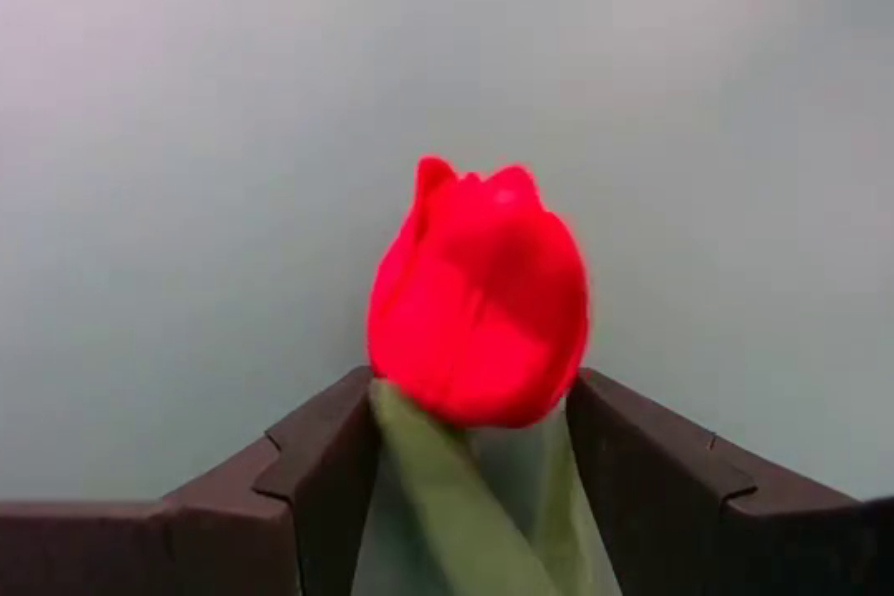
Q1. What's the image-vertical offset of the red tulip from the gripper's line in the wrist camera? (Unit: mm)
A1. up by 30 mm

